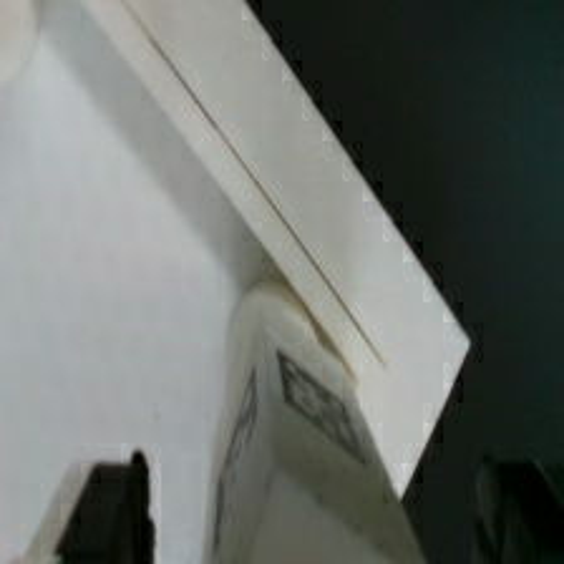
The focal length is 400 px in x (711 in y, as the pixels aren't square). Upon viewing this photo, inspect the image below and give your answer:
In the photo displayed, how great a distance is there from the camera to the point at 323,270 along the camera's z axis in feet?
0.399

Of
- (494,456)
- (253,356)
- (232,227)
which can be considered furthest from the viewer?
(494,456)

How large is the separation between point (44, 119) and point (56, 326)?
4.0cm

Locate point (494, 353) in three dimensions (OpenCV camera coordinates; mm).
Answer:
(85, 17, 163)

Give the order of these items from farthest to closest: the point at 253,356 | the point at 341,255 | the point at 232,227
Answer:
the point at 232,227
the point at 341,255
the point at 253,356

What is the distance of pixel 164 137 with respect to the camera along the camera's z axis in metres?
0.137

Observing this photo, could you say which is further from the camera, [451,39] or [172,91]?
[451,39]

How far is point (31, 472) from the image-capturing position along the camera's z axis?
0.144 m

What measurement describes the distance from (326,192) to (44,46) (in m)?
0.095

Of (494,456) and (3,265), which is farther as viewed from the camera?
(494,456)

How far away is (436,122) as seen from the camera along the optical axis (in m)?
0.149

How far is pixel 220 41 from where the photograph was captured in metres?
0.110

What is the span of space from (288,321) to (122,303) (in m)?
0.061

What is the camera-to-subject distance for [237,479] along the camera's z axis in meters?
0.076

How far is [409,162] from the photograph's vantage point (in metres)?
0.150

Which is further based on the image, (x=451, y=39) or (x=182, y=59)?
(x=451, y=39)

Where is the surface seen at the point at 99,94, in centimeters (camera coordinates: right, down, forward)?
(-6.2, -3.4, 13.3)

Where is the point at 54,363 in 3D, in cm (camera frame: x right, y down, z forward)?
(-8.2, 1.7, 14.1)

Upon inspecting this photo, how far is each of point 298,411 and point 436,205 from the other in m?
0.096

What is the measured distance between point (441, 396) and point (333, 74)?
7.3 centimetres

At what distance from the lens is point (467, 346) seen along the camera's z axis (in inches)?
5.16

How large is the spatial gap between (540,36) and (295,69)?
0.093 meters

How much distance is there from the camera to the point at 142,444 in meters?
0.148
